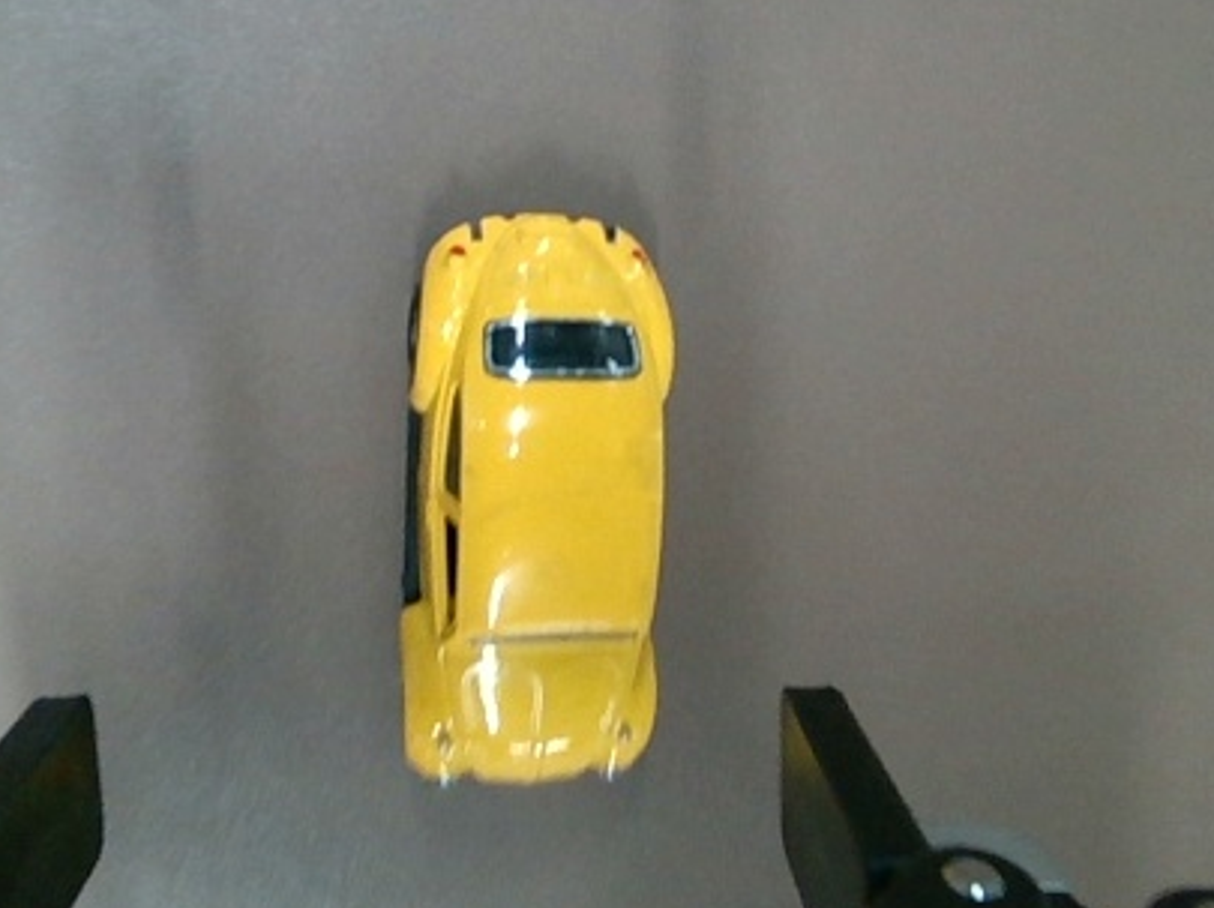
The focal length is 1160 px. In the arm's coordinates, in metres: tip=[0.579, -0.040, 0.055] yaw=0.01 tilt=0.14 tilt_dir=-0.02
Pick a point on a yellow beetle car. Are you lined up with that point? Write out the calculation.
Yellow beetle car: at (544, 322)
Going straight down, the gripper lands at: (423, 586)
Offset right in the picture ≈ 0.020 m
Offset up in the picture ≈ 0.049 m
Picture right, in the arm's axes = (cos(yaw), sin(yaw)) = (cos(0.01), sin(0.01)) = (1.000, 0.010)
Picture up, in the arm's axes = (-sin(yaw), cos(yaw)) = (-0.010, 1.000)
Move = offset right × picture right + offset up × picture up = 0.020 × (1.000, 0.010) + 0.049 × (-0.010, 1.000) = (0.020, 0.049) m
Goal = tip + move = (0.579, -0.040) + (0.020, 0.049) = (0.599, 0.009) m
Distance to move = √(0.020² + 0.049²) = 0.053 m
Lined up (within 0.02 m)? 0.053 ≥ 0.02, so no
